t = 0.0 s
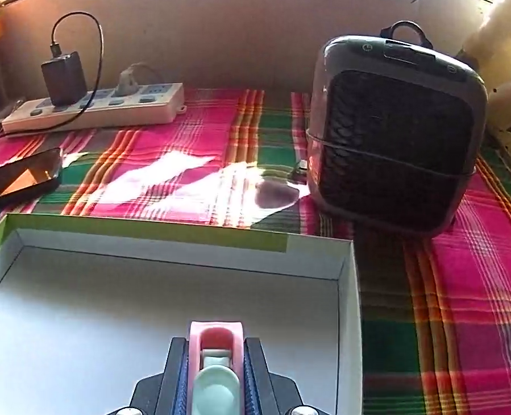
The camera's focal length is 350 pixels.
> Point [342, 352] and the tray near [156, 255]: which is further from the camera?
tray near [156, 255]
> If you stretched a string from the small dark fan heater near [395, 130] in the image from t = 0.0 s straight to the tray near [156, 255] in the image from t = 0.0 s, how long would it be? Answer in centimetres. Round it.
17
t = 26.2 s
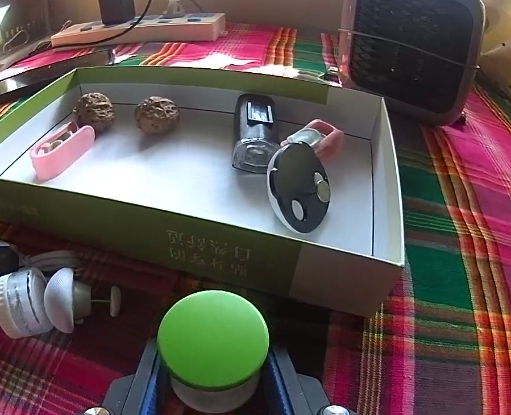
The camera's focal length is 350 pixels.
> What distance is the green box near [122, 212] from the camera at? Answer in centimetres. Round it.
13
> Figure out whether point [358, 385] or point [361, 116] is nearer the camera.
point [358, 385]
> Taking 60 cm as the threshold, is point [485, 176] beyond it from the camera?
No.
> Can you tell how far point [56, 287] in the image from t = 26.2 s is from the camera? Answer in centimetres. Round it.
11
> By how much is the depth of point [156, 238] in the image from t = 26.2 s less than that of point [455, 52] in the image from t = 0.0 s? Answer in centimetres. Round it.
27
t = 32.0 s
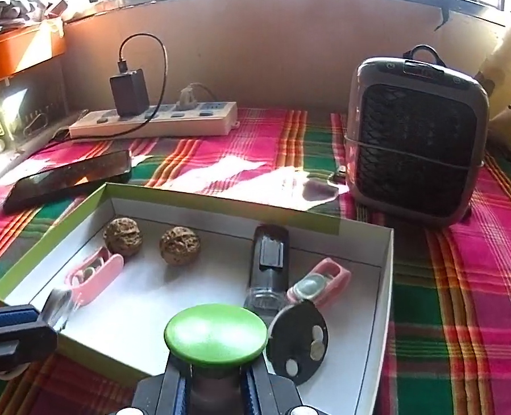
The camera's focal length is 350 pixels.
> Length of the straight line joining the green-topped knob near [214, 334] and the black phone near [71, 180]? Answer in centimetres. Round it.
33
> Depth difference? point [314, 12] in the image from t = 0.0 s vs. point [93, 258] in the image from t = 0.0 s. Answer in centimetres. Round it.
21
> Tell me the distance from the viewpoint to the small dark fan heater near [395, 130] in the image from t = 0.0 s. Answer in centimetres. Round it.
20
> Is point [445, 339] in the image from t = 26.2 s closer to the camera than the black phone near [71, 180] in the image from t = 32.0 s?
Yes.
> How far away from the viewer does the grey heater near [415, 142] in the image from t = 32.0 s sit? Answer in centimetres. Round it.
25
